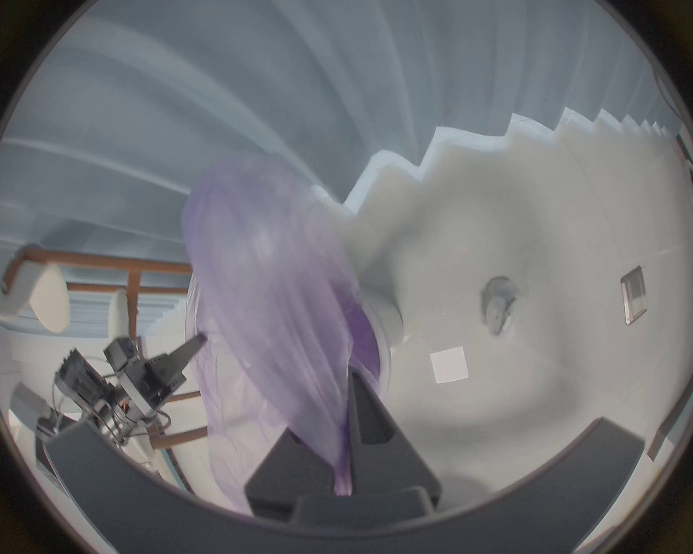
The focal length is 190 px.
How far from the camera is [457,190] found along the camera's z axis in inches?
14.43

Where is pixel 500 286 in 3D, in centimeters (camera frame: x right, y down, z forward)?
(29.9, 1.6, 29.9)

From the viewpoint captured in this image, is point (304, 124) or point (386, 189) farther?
point (386, 189)

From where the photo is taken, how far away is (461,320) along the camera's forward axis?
13.61 inches

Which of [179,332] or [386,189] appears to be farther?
[179,332]

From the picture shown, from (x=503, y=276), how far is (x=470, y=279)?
7.2 cm

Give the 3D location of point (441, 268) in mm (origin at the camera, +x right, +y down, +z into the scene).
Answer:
(204, -20, 374)

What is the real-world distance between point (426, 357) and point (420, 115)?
1.586 ft

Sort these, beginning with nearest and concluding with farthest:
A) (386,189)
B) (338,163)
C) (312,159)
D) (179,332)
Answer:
(312,159), (338,163), (386,189), (179,332)

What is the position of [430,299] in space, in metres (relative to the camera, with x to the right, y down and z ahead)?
(0.181, 0.046, 0.379)

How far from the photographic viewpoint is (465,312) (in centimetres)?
34.4

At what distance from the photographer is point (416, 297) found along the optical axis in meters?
0.39

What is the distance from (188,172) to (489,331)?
662 millimetres

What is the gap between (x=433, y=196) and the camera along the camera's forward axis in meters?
0.39

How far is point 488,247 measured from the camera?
0.33 meters

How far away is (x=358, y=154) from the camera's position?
0.39 m

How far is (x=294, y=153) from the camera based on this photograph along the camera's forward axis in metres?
0.27

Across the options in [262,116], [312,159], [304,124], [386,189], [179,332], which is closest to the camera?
[262,116]

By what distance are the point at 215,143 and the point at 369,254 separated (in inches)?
16.15

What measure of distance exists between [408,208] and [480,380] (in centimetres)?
41.6

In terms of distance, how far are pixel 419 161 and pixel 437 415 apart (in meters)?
0.57

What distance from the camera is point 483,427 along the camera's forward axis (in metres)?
0.29
